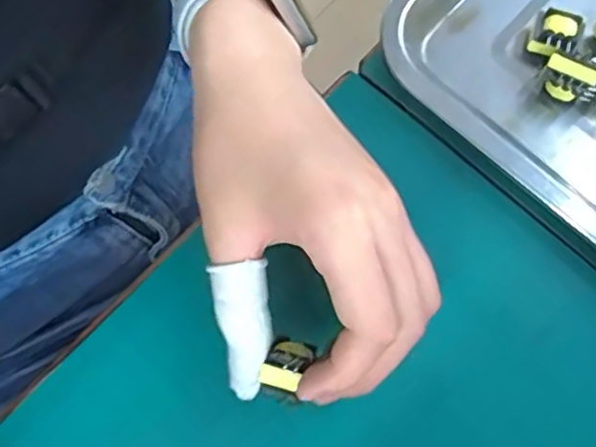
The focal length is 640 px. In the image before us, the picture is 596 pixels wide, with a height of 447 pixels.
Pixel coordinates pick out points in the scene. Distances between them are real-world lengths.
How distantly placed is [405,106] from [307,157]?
0.10 m

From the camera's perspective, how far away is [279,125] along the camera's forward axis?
248mm

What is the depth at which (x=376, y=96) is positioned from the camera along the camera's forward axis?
1.082 feet

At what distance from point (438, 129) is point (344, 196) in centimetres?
11.1

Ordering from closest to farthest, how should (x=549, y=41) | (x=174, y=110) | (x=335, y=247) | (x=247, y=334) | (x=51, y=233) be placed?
1. (x=335, y=247)
2. (x=247, y=334)
3. (x=549, y=41)
4. (x=51, y=233)
5. (x=174, y=110)

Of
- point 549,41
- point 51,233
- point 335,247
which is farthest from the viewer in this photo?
point 51,233

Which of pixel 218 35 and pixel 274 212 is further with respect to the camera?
pixel 218 35

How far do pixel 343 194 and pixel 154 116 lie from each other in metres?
0.23

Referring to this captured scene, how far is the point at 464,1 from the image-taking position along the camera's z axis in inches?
13.36

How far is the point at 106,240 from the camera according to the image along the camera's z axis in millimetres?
409

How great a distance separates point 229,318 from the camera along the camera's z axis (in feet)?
0.82

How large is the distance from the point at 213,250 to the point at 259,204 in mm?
29

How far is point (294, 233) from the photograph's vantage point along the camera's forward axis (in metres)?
0.23

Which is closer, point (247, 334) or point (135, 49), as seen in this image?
point (247, 334)

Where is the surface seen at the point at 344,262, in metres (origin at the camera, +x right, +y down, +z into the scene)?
(0.016, 0.014, 0.223)

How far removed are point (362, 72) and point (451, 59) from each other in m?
0.05

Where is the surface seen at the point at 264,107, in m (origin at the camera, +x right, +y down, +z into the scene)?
(-0.013, -0.045, 0.252)

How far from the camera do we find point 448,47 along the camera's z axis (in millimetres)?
332

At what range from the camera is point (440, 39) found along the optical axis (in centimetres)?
33.4

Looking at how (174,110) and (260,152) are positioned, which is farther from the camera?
(174,110)

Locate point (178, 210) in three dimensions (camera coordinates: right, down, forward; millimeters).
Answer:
(-77, -9, 424)

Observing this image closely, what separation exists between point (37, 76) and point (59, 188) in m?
0.06

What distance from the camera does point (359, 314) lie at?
223 millimetres
